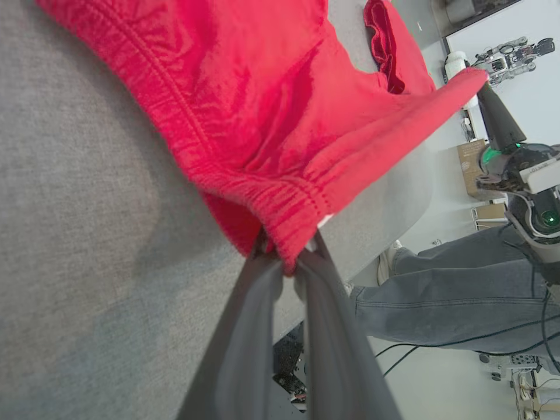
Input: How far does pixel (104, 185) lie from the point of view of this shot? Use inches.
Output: Depth: 4.9 in.
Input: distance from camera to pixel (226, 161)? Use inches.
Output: Pixel (226, 161) sits about 6.0 in away.
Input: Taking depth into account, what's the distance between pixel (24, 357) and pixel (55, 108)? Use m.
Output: Somewhere around 0.097 m.
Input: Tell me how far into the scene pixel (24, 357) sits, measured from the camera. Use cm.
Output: The camera is 10.2 cm from pixel (24, 357).
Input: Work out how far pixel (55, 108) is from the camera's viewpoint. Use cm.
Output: Somewhere near 11.2 cm.
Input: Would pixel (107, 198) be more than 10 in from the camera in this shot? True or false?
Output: False
